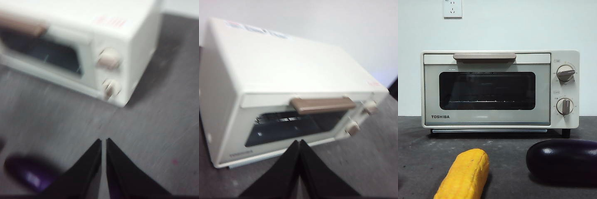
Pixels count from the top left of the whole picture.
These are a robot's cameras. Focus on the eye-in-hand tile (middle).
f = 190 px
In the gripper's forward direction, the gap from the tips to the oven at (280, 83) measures 15.7 cm.
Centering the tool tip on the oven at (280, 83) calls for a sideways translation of 2.9 cm left.
